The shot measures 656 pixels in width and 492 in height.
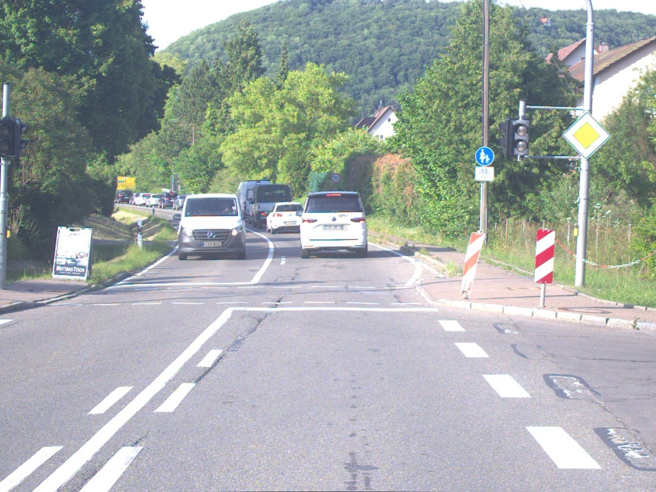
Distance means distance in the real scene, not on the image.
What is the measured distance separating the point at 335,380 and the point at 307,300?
33.2ft

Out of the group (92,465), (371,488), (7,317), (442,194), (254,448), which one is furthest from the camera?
(442,194)

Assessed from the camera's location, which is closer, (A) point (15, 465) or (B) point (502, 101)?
(A) point (15, 465)

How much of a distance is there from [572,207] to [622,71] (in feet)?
119

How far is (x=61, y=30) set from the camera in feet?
205

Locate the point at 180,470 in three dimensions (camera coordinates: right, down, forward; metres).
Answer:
(-0.86, 1.30, 8.19)

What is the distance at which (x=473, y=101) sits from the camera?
4611cm

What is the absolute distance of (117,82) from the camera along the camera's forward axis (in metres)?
64.2

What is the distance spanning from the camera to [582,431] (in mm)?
9577

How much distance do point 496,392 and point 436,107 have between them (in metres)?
38.4

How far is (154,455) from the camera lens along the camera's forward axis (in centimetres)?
874

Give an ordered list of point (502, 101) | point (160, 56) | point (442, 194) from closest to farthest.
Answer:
1. point (502, 101)
2. point (442, 194)
3. point (160, 56)

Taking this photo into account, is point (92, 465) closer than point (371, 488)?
No

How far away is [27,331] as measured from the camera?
17395mm

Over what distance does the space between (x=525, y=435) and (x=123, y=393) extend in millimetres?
3667

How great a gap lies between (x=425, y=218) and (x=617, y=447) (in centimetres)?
5205

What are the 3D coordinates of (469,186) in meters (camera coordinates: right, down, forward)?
(5.04, -2.12, 50.10)

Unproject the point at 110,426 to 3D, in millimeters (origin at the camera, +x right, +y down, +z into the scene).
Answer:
(-1542, 1268, 9936)

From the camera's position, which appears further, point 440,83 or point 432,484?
point 440,83

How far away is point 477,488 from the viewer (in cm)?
763

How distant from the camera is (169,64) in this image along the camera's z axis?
7411 cm

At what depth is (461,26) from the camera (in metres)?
47.7

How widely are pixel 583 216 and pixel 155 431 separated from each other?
96.9 ft
